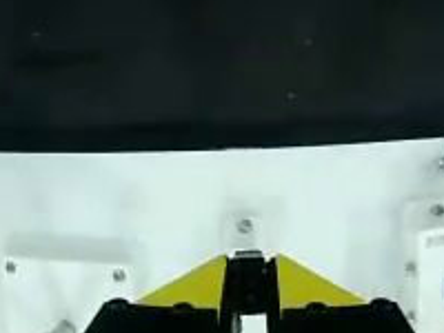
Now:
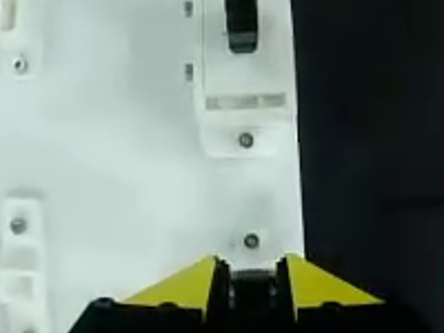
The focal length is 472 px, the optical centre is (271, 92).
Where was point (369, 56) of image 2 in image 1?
out of view
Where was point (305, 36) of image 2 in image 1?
out of view
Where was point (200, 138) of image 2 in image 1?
out of view
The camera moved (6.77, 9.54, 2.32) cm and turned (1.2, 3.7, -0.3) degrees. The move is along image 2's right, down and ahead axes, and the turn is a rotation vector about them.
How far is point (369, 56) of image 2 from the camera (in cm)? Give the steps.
In image 1: out of view, so can't triangulate
Depth by eye ≈ 16.5 cm
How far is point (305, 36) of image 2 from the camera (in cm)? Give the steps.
In image 1: out of view, so can't triangulate
Depth by eye ≈ 16.5 cm
